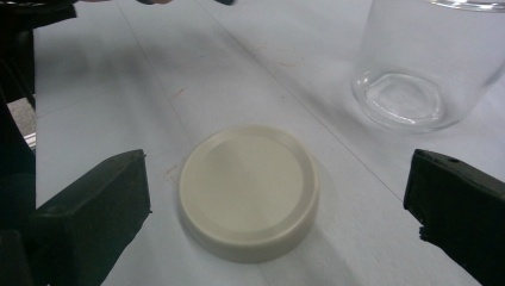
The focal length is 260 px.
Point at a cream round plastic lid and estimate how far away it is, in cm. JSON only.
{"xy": [249, 181], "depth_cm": 15.2}
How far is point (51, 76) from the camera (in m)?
0.256
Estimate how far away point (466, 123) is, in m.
0.188
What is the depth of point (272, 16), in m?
0.308
